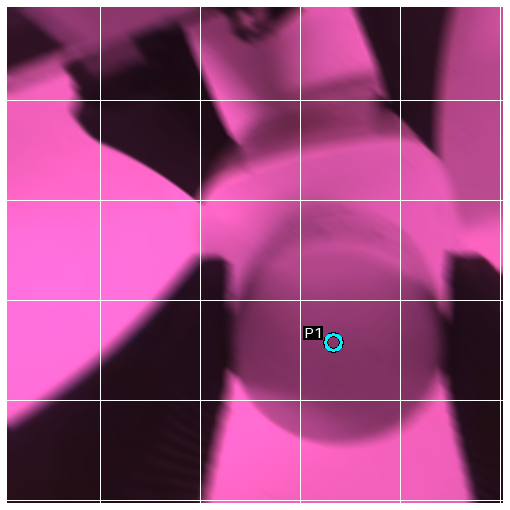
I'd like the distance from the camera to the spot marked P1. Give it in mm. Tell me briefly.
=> It's roughly 115 millimetres from the lens.
